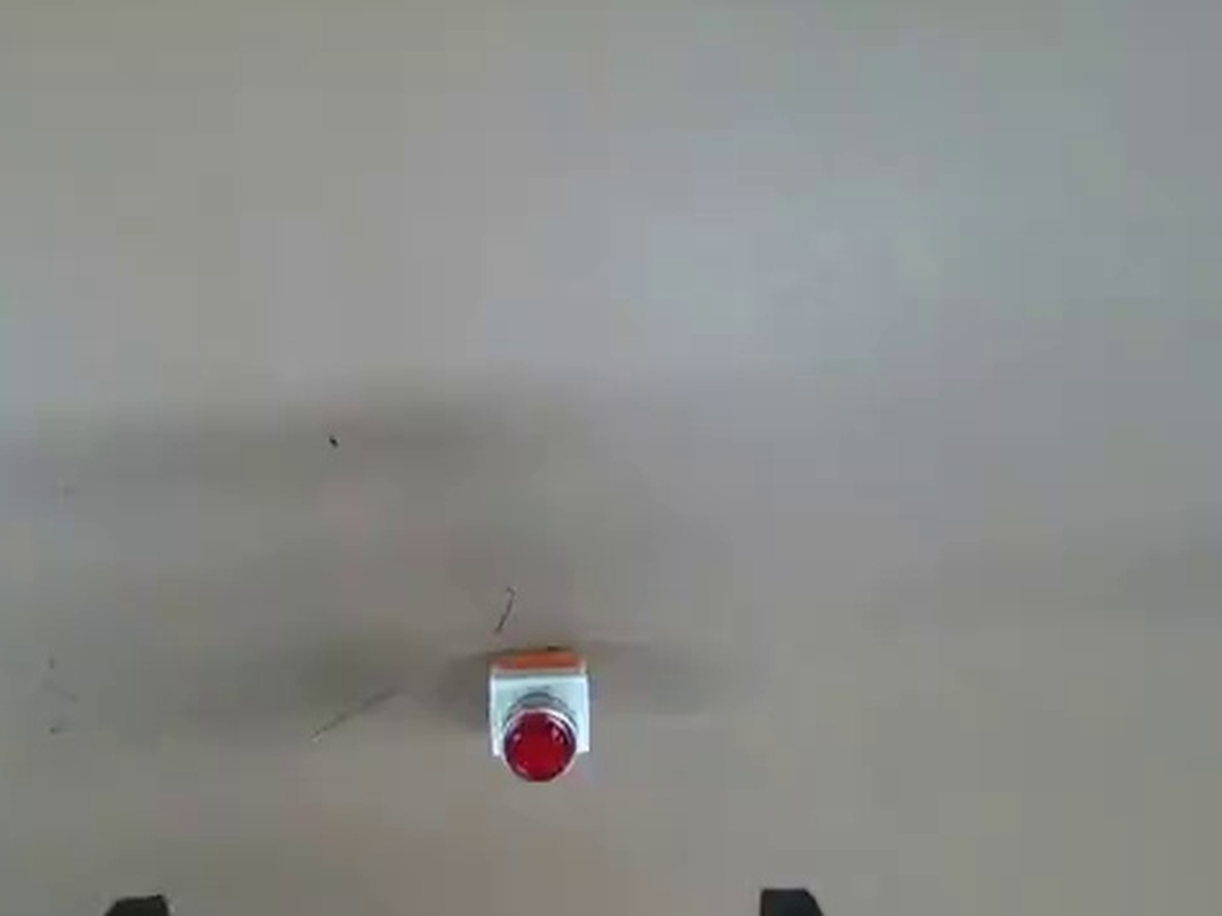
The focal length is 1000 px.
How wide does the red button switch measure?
0.024 m.
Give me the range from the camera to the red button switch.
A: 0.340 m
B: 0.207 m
A
